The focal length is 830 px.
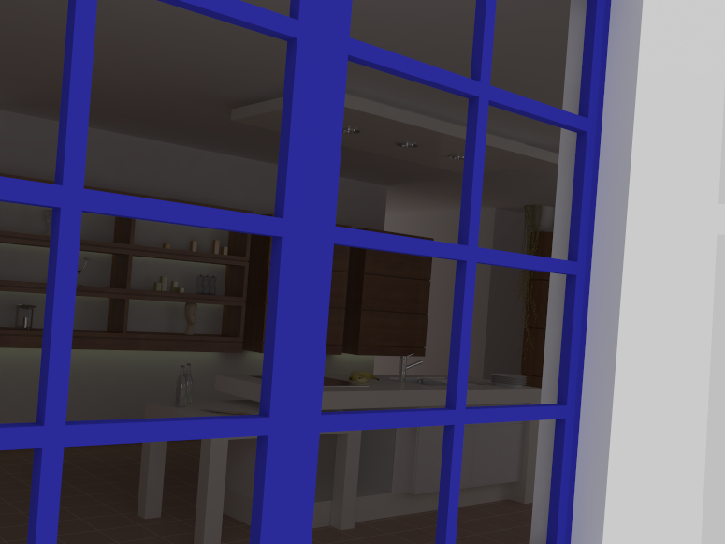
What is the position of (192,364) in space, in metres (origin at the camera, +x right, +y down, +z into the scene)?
(-1.46, 0.80, 7.06)

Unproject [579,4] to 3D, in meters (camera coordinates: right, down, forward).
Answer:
(0.54, -0.66, 2.09)

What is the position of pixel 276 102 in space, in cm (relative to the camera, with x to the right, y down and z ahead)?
(-49, -97, 476)

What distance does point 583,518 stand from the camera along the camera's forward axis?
1.96 metres

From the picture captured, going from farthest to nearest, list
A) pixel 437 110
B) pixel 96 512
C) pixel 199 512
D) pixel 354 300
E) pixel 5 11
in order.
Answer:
pixel 354 300 → pixel 437 110 → pixel 96 512 → pixel 199 512 → pixel 5 11

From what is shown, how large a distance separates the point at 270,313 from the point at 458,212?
8.78 m

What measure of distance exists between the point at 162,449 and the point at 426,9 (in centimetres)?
279

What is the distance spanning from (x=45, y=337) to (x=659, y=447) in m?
1.53

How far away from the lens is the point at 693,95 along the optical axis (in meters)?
2.12

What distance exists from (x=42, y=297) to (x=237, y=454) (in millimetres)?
2321

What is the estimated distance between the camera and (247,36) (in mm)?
3872

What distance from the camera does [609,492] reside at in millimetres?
1927

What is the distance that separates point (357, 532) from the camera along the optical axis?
4674mm

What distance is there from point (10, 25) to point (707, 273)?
334cm

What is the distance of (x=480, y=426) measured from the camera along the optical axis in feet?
17.9

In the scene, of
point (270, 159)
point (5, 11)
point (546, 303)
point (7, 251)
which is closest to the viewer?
point (5, 11)

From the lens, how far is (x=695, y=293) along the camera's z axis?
216cm

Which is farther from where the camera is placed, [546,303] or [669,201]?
[546,303]

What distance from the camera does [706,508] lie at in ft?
7.34

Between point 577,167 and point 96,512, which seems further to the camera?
point 96,512

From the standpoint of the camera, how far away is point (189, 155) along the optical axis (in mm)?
7008

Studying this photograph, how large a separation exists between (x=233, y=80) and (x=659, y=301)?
3.24 m
